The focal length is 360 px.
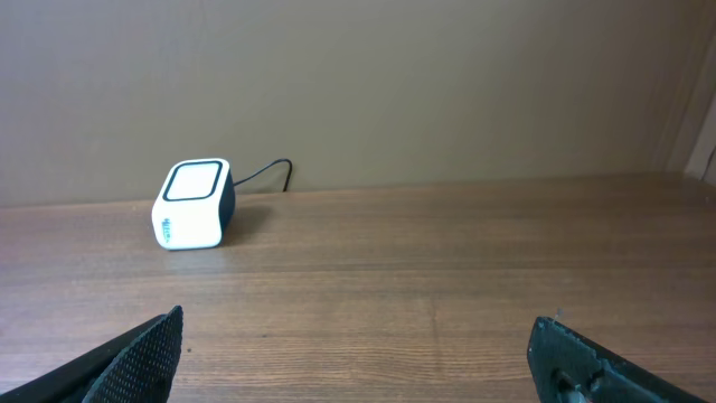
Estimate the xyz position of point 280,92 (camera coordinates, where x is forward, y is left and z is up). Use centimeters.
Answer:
(57.1, 11.7, 17.0)

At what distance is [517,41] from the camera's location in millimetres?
532

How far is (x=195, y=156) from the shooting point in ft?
2.041

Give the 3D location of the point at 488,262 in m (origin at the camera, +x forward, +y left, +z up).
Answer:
(0.419, -0.154, -0.072)

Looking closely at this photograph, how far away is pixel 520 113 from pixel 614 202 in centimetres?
19.0

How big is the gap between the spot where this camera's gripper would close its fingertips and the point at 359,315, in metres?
0.273

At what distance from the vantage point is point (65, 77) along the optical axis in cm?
56.6

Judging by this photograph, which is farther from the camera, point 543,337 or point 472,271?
point 472,271

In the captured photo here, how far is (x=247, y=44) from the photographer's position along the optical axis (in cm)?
54.0

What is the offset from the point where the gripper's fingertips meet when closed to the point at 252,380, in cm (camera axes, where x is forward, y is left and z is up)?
(20.2, 8.4, -11.3)

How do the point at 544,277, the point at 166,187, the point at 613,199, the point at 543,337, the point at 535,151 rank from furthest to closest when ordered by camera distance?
the point at 535,151 → the point at 613,199 → the point at 166,187 → the point at 544,277 → the point at 543,337

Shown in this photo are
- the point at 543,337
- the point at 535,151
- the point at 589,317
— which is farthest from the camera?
the point at 535,151

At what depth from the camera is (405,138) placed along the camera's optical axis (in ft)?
1.970

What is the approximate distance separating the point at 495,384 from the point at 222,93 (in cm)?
53.4

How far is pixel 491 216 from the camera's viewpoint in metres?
0.516

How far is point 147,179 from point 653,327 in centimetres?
72.9

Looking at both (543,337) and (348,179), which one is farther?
(348,179)

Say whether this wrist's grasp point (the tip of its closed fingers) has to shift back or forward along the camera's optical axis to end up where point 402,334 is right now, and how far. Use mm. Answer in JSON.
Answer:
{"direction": "forward", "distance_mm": 236}

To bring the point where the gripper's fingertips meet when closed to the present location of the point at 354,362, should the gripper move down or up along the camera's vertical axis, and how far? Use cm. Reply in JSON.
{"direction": "down", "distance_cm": 10.2}

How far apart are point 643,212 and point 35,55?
3.034 ft

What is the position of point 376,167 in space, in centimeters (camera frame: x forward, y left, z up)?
(62.4, -3.7, 5.6)

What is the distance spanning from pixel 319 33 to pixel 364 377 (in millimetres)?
460

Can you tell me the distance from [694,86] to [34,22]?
100.0 cm

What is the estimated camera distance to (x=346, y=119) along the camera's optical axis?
0.588 metres

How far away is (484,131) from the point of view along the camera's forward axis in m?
0.593

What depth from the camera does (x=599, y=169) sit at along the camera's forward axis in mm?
618

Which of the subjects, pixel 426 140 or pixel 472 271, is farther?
pixel 426 140
